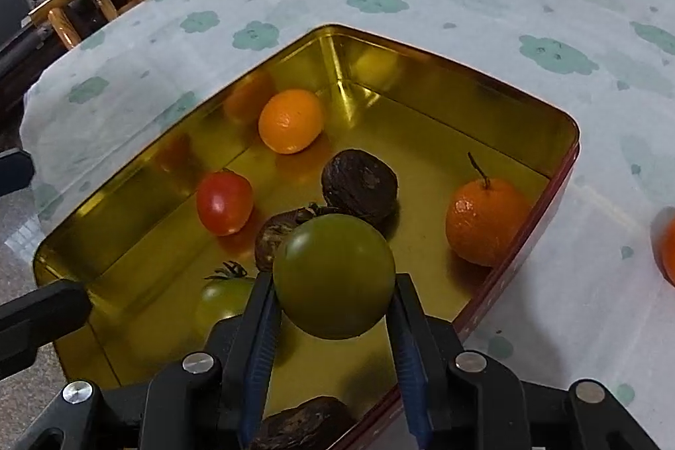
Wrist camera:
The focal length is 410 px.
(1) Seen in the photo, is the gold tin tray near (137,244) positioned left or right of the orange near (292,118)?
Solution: Left
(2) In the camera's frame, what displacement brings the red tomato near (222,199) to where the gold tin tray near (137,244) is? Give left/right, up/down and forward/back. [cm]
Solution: Left: 6.2 cm, down: 2.9 cm and forward: 2.2 cm
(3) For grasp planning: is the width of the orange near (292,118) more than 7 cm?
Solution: Nope
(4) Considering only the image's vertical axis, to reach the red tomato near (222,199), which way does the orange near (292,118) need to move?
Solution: Down
